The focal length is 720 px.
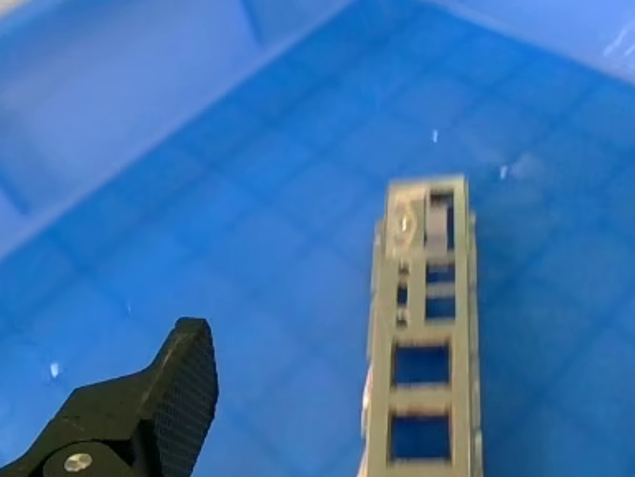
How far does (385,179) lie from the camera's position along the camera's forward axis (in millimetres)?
268

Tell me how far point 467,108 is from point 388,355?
0.135 m

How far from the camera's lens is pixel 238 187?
0.933 ft

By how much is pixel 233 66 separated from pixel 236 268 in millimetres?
107

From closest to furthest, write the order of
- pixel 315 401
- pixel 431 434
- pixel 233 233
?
pixel 431 434
pixel 315 401
pixel 233 233

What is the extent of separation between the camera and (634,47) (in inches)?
10.43

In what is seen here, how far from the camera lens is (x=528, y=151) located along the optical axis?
0.855ft

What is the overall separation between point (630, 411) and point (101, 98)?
224mm

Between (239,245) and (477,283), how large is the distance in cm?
9.2

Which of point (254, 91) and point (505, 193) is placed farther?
point (254, 91)

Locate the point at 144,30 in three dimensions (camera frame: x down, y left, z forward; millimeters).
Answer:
(-79, 66, 294)

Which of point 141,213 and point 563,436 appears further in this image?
point 141,213

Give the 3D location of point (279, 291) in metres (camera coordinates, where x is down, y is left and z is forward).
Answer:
(0.018, 0.012, 0.247)

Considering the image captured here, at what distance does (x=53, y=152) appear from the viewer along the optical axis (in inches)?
11.45

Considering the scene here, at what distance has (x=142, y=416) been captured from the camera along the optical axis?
121mm

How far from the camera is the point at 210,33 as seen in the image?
311 mm

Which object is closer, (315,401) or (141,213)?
(315,401)

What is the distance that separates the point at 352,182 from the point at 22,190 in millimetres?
126

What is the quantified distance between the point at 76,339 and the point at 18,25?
10.9 cm

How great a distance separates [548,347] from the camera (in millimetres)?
207

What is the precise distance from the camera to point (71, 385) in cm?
24.4

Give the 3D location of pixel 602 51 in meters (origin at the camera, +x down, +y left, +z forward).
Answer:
(-0.073, -0.111, 0.276)

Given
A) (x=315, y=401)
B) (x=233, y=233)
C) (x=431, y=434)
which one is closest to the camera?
(x=431, y=434)
